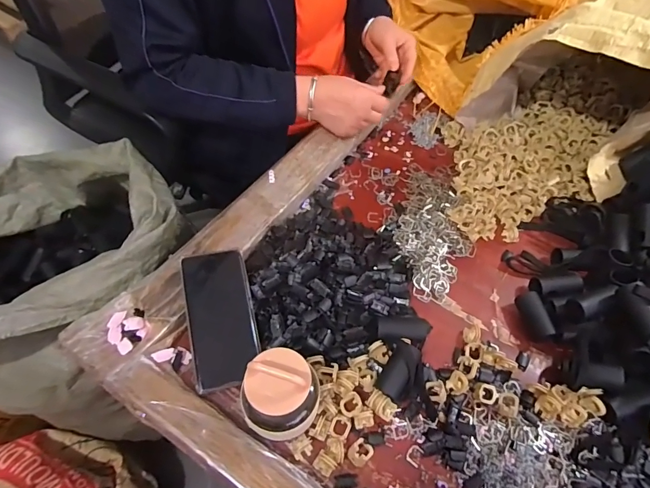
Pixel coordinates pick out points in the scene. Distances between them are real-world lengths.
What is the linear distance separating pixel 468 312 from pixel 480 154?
274mm

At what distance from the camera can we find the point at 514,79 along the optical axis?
675 millimetres

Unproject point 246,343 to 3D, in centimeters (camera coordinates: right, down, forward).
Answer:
(-9.5, 12.1, 47.4)

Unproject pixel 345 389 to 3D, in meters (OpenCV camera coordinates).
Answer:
(0.025, 0.169, 0.450)

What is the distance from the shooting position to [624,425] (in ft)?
1.364

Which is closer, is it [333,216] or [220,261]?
[220,261]

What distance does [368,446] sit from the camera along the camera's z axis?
1.373 feet

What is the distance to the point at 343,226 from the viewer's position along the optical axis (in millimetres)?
582

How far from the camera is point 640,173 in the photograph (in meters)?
0.546

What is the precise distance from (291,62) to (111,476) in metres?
0.867

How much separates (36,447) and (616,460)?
2.933 feet

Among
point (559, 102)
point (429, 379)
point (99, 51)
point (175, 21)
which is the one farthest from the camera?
point (99, 51)

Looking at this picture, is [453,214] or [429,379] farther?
[453,214]

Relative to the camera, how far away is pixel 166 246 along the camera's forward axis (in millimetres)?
595

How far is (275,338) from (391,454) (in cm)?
18.3

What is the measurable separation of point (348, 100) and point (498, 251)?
0.318 metres

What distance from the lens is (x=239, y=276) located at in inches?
19.62

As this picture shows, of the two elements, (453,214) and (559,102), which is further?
(559,102)

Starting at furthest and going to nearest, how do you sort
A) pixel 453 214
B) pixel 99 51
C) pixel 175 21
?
pixel 99 51, pixel 453 214, pixel 175 21

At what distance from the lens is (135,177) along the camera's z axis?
58.4 cm

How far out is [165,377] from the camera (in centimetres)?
44.7

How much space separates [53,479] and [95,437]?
12.7 centimetres

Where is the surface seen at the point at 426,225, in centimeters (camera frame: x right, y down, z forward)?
(15.1, -2.7, 57.6)
